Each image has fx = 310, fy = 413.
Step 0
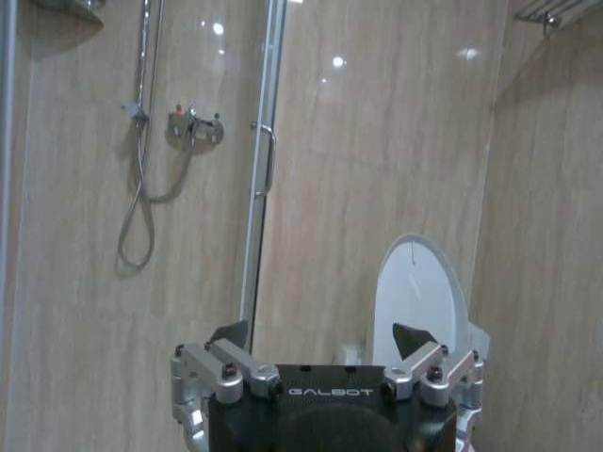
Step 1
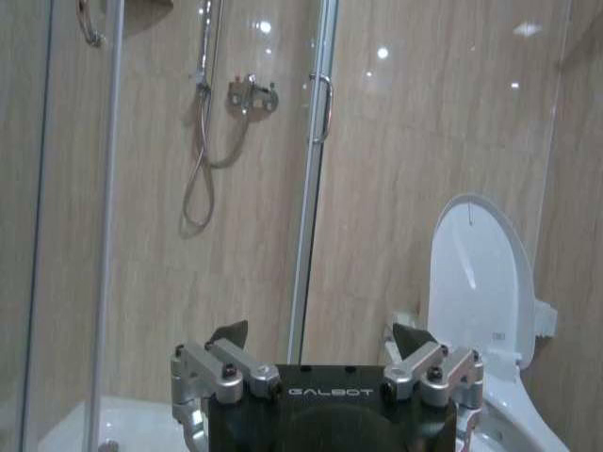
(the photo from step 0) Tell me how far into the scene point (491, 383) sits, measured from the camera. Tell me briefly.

Along the camera's viewing axis, point (491, 383) is 4.2ft out.

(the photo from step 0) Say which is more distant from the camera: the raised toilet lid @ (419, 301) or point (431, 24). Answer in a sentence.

Of the raised toilet lid @ (419, 301) and point (431, 24), the one with the larger depth is point (431, 24).

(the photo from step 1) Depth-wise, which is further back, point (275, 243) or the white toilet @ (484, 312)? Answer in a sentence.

Of point (275, 243) and the white toilet @ (484, 312), the one farther from the camera is point (275, 243).

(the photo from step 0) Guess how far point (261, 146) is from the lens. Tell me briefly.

The estimated depth of point (261, 146) from the camera is 3.0ft.

